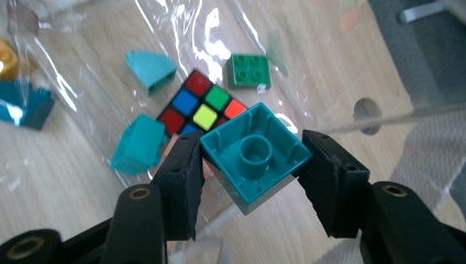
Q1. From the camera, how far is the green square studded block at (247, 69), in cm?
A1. It's roughly 24.1cm from the lens.

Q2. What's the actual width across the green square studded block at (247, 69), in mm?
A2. That'd be about 42mm.

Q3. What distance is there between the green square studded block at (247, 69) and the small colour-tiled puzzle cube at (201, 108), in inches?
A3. roughly 3.3in

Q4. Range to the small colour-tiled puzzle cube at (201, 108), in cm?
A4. 18.2cm from the camera.

